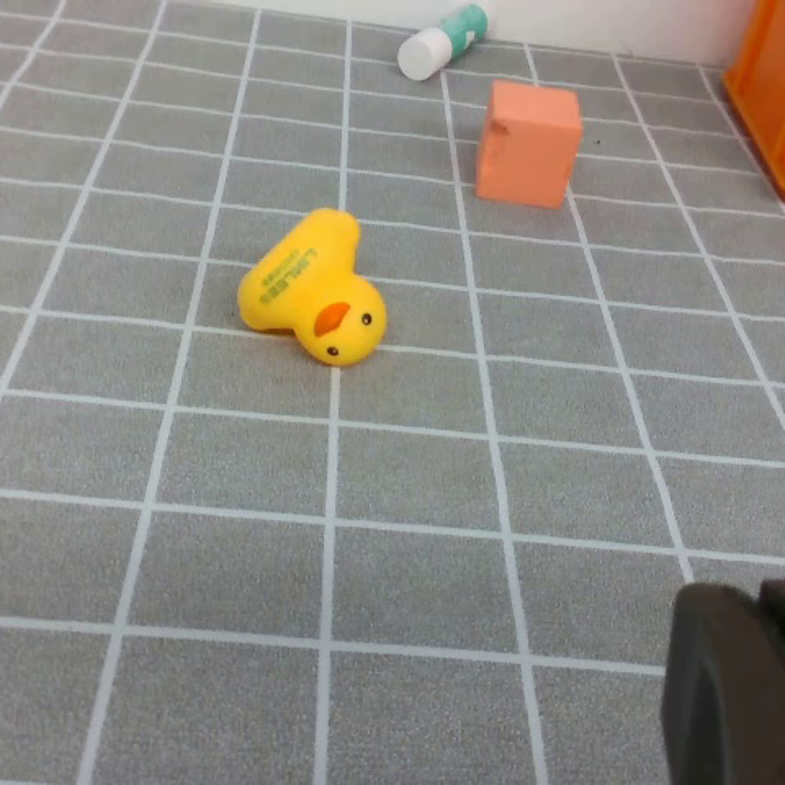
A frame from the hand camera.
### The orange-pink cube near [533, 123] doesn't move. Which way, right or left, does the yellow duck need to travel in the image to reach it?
right

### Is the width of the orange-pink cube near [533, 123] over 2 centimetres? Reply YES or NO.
YES

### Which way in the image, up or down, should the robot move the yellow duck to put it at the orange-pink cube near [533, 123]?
up

